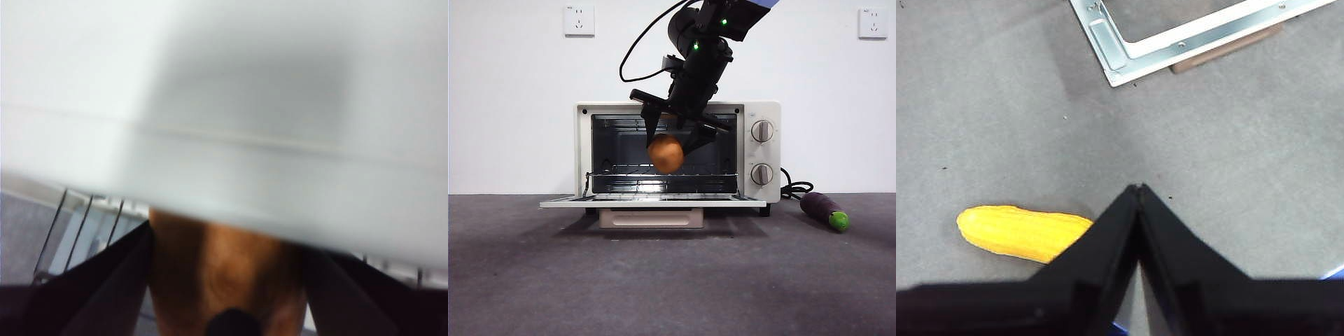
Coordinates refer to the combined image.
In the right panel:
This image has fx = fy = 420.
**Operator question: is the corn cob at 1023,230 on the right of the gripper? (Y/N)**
N

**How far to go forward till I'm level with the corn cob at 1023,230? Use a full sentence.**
The forward offset of the corn cob at 1023,230 from the gripper's fingertips along the approach axis is 20.3 centimeters.

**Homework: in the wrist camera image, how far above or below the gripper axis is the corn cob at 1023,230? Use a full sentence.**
The up/down offset of the corn cob at 1023,230 from the tool axis, in the end effector's frame, is 15.2 centimeters down.

